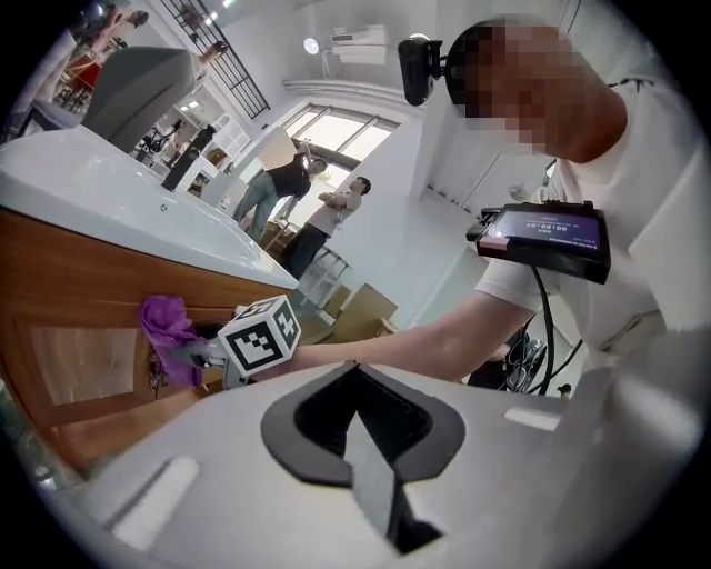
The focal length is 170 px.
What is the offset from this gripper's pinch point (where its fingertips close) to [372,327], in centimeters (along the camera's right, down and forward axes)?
(25.2, 70.5, 245.2)

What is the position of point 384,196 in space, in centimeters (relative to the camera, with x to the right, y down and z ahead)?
(51.7, -149.6, 281.2)

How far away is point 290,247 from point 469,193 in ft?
8.760

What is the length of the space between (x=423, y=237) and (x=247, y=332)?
2.897 metres

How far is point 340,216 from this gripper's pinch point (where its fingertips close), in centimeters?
195.2

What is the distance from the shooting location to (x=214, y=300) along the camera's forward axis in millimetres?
284

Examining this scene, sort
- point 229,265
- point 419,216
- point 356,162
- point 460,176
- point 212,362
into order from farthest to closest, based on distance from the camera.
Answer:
point 356,162 > point 419,216 > point 460,176 > point 229,265 > point 212,362

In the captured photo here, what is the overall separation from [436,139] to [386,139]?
2.020 metres

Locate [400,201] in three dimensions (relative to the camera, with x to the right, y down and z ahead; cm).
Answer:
(78.5, -137.5, 276.4)

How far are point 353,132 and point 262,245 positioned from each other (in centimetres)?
371.7

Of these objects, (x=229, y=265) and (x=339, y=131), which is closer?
(x=229, y=265)

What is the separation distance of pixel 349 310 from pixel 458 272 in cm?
191.5

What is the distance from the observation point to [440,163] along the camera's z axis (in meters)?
2.006

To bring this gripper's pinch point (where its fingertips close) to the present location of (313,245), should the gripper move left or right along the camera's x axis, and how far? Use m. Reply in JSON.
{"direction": "left", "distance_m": 0.491}

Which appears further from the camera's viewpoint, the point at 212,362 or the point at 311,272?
the point at 311,272

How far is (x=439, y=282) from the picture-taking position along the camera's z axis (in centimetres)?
256.2

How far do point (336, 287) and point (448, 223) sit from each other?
2203mm

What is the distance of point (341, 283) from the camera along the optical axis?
107.71 inches

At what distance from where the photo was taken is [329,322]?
102.31 inches

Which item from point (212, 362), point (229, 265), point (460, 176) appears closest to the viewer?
point (212, 362)

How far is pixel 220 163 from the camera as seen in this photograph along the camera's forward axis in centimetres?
323.0

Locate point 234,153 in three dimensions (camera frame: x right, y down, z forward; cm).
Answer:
(-316.5, -327.6, 318.2)

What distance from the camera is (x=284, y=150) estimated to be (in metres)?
2.450

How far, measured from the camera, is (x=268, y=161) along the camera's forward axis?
7.843 feet

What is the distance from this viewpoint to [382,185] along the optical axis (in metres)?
2.841

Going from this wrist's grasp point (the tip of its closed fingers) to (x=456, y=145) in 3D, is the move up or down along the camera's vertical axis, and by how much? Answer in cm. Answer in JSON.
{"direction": "up", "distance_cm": 173.3}
